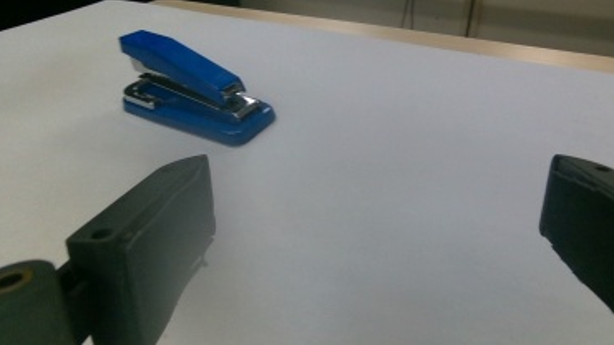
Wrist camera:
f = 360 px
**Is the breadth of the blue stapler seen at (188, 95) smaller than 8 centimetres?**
yes

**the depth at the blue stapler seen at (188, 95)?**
Estimated at 10.8 inches.

